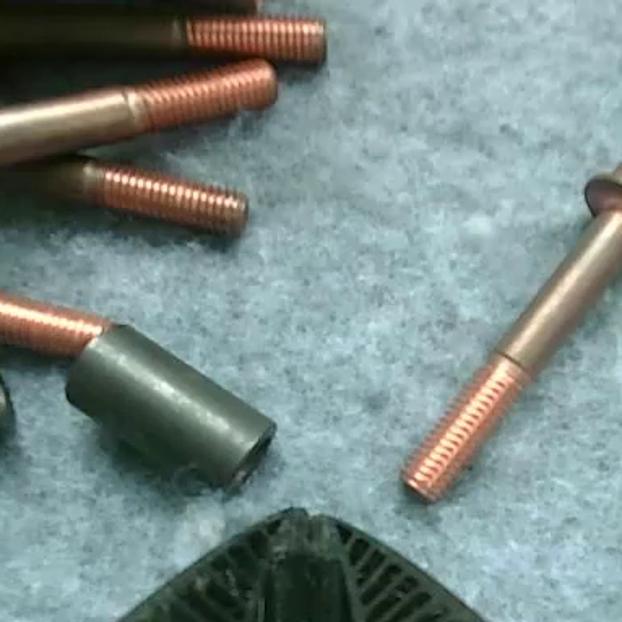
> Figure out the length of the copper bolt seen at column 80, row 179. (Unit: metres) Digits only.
0.043
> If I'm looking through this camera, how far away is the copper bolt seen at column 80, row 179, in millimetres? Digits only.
138
